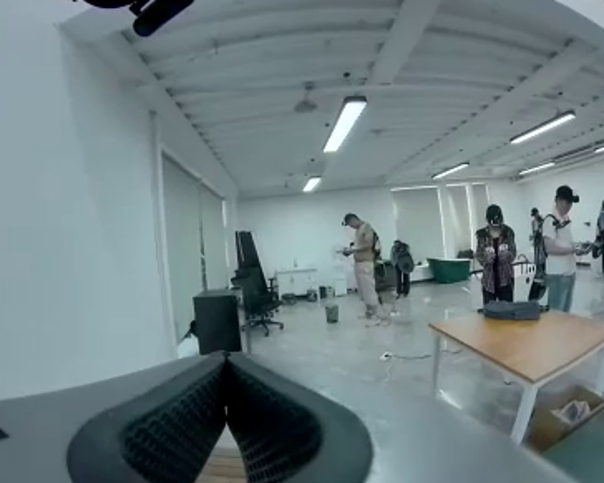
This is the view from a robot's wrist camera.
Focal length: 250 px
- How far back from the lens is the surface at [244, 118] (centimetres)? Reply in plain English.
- In camera coordinates, the surface at [244, 118] has a depth of 256 cm.
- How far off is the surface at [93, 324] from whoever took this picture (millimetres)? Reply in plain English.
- The range from the camera to the surface at [93, 324] is 917 mm.
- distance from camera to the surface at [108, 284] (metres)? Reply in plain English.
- The camera is separated from the surface at [108, 284] by 1.08 m.
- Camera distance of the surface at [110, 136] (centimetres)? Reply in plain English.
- The camera is separated from the surface at [110, 136] by 112 cm.
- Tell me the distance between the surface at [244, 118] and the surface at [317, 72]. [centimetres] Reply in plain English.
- The estimated distance from the surface at [317, 72] to the surface at [244, 118] is 99 cm.
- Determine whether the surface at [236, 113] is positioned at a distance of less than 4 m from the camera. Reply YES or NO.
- YES
